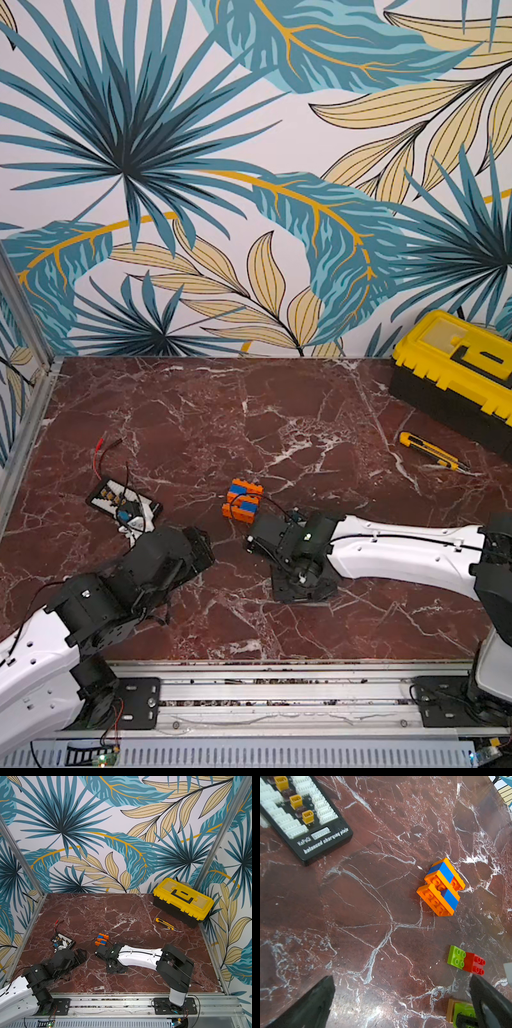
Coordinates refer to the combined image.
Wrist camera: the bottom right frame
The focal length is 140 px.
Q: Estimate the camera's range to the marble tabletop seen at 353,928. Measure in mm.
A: 184
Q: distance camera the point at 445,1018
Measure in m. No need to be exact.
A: 0.23
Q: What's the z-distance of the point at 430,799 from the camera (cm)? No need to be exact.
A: 27
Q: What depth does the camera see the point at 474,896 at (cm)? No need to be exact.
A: 30
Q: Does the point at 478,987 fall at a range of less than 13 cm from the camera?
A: Yes.
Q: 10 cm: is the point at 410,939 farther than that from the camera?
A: Yes.
